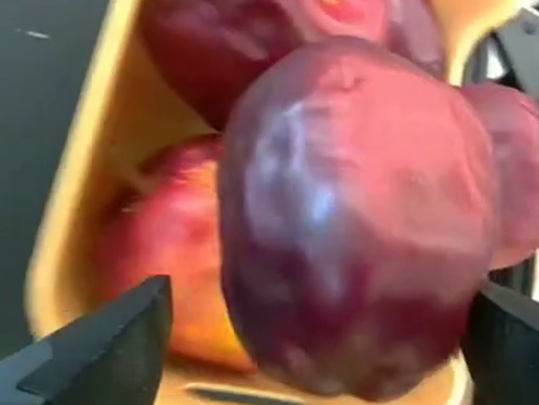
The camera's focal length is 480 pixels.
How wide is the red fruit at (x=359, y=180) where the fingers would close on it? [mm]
56 mm
